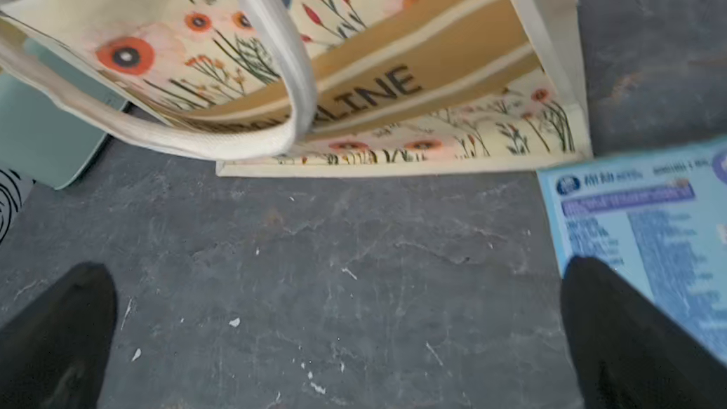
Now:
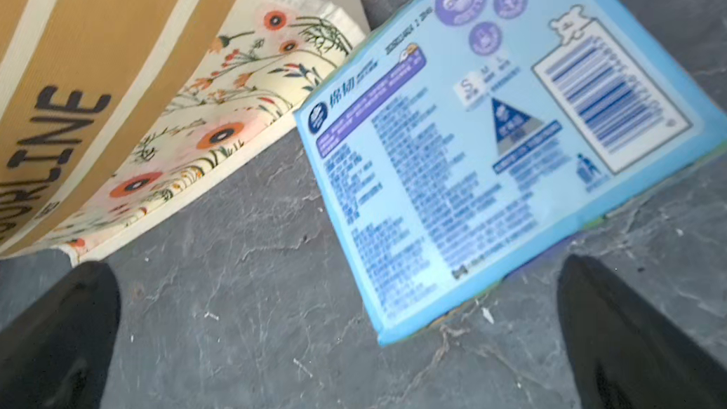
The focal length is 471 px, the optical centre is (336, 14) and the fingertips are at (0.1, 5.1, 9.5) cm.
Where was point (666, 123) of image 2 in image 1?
out of view
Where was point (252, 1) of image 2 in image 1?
[541, 76]
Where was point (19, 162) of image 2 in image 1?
[341, 99]
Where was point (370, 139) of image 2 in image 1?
[621, 225]
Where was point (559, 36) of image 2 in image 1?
out of view
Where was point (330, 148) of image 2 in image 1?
[576, 213]
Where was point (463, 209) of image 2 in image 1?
[698, 312]
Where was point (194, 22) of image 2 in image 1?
[502, 71]
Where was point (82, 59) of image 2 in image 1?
[432, 59]
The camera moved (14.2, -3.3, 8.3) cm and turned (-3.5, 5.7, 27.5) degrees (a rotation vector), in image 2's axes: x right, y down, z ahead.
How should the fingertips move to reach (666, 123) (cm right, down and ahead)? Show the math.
In image 1: out of view, so can't triangulate
Depth by eye: about 13.0 cm
Right of the camera: about 9.1 cm
Down from the camera: about 2.8 cm
From the fingertips = (right, down, depth) - fingertips = (9.1, 2.8, 13.0) - (0.1, 5.1, 9.5) = (9.0, -2.3, 3.5) cm
Between the fingers? no
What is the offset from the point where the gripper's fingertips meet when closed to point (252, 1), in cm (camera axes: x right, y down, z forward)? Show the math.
In image 1: (541, 76)
Lens distortion: small
Corrected for the turn = (541, 76) rotated by (3.5, -5.7, -27.5) degrees = (488, -41)
Shift in x = 488 - 252 = 236 px
Pixels from centre = 488 - 336 = 152 px
Depth = (focal length * move right - pixels from centre * move ahead) / shift = (471 * 14.2 - 152 * 8.3) / 236 = (6688.2 - 1261.6) / 236 = 5426.6 / 236 = 23.0 cm
Right of the camera = (x - centre x) * depth / focal length = (252 - 336) * 23.0 / 471 = -4.1 cm
Down from the camera = (y - centre y) * depth / focal length = (1 - 14) * 23.0 / 471 = -0.6 cm
From the fingertips = (right, down, depth) - fingertips = (-4.1, -0.6, 23.0) - (0.1, 5.1, 9.5) = (-4.2, -5.7, 13.5) cm
Between the fingers? no
